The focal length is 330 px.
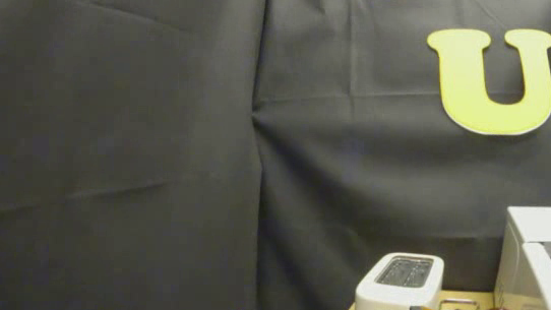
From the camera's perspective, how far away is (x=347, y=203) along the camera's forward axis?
0.849 meters

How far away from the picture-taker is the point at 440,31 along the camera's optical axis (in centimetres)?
77.1

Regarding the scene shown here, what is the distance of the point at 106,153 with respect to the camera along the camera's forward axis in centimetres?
57.4

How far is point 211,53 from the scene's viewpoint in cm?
81.3

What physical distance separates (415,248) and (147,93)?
0.785m

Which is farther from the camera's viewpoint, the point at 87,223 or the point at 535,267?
the point at 87,223

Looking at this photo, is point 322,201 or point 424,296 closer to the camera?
point 424,296

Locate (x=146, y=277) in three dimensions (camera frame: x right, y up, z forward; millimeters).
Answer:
(-280, -285, 604)

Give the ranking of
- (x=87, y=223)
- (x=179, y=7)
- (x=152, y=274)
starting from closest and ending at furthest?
(x=87, y=223), (x=152, y=274), (x=179, y=7)

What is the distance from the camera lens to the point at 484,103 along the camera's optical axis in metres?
0.699

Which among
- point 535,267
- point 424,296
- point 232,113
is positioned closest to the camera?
point 535,267

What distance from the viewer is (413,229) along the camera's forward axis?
30.39 inches

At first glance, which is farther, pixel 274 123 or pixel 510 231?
pixel 274 123

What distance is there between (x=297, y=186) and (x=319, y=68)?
15.61 inches

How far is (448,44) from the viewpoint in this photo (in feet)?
2.484

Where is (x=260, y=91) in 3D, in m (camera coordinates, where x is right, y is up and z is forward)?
(-0.048, 0.217, 0.974)

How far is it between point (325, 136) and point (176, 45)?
0.481 m

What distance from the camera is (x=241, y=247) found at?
2.762 ft

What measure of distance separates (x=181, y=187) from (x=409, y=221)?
1.882 feet

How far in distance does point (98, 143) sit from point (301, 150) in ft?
1.780

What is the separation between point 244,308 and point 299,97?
70.3cm

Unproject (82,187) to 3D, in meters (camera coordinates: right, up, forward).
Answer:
(-0.362, -0.062, 0.528)

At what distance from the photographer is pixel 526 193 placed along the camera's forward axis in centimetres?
64.2
